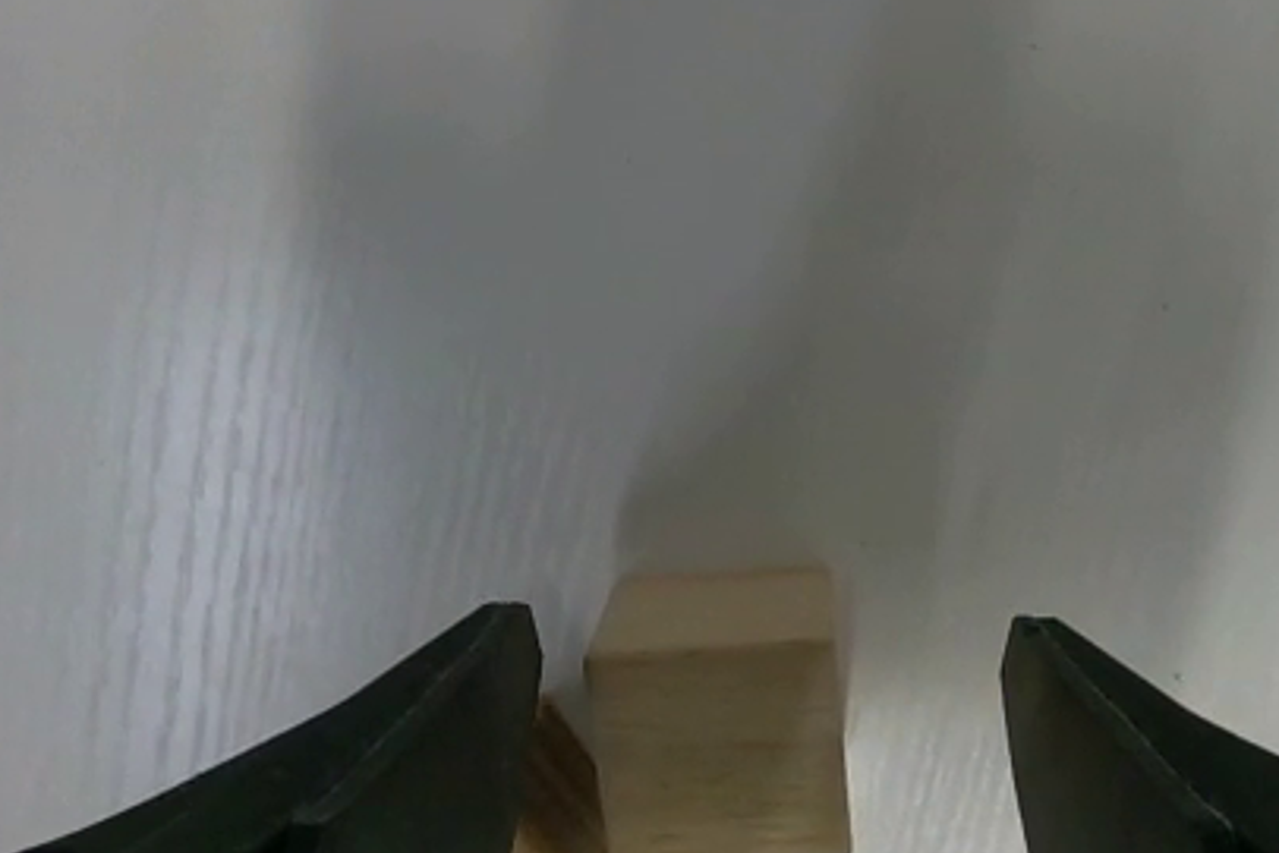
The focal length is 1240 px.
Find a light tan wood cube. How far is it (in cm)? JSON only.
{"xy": [713, 672], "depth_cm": 14.0}
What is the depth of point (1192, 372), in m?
0.165
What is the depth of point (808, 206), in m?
0.160
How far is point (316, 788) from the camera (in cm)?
9.1
